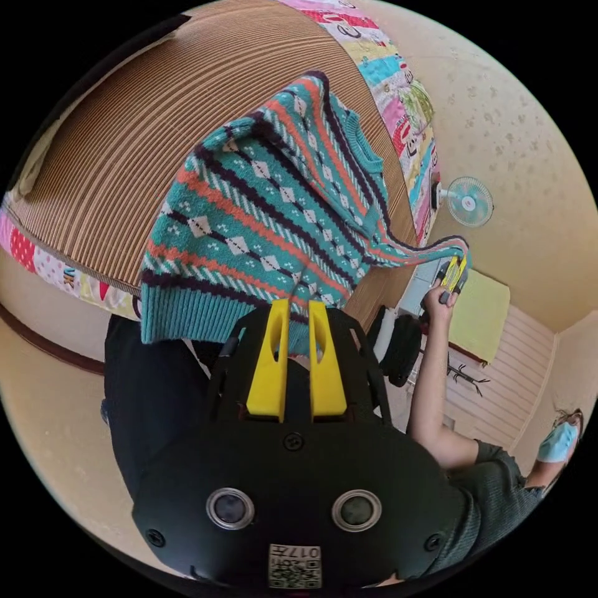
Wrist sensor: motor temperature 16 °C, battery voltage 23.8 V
Operator: Am I right that pixel (291, 212) is closer to the camera than pixel (204, 299), or not?
Robot: no
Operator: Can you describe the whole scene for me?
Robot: A teal knit sweater with orange, white and dark patterned bands is spread on a brown striped mat with a colorful patchwork-style border. A person wearing a light blue face mask holds a yellow-tipped gripper at one sleeve, and another gripper with yellow jaws is in the foreground. A small fan stands in the background near a pale wall.
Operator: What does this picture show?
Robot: A fisheye view from a gripper with yellow jaws shows a patterned teal sweater lying on a striped brown surface while a person in a face mask holds another yellow-tipped tool at its sleeve.
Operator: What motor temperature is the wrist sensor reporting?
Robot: The motor temperature is 16 °C.
Operator: Which is more close to camera, pixel (304, 147) or pixel (373, 327)?
Robot: pixel (304, 147)
Operator: Along the viewing direction, how far away is the green sweater near (274, 205), in m?
Robot: 0.300
